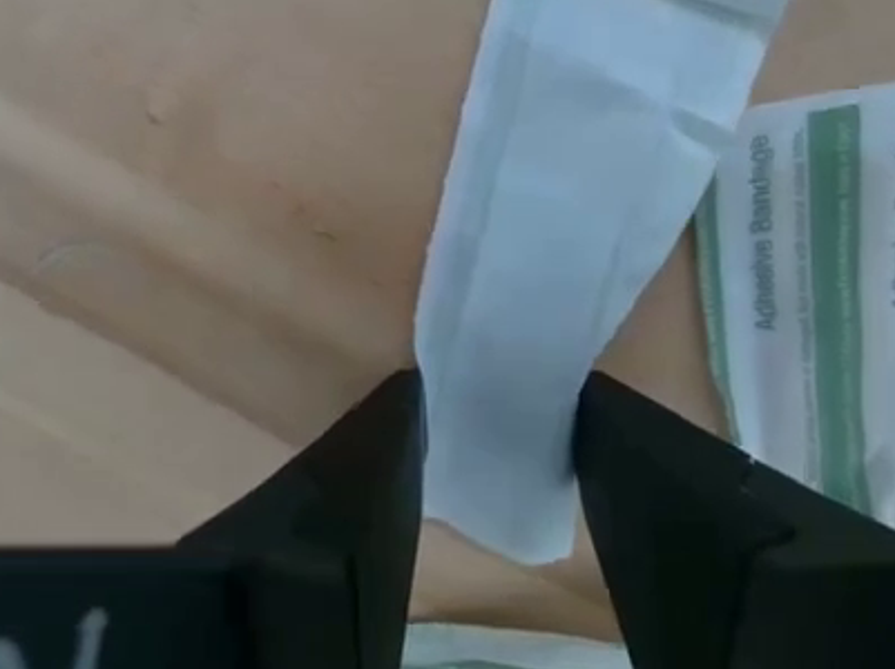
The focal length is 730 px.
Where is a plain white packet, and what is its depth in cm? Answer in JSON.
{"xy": [632, 21], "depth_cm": 9.0}
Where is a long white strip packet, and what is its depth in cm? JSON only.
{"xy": [824, 208], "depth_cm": 9.8}
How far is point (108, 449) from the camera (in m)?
0.110
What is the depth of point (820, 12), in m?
0.090
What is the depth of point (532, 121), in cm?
9.3
